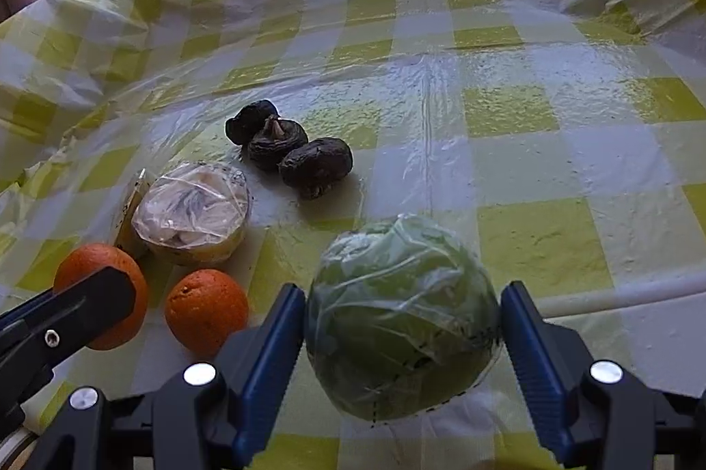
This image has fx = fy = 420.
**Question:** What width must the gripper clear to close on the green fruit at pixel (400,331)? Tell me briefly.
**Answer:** Best guess: 53 mm.

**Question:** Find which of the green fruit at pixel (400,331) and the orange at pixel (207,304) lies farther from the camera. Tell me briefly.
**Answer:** It would be the orange.

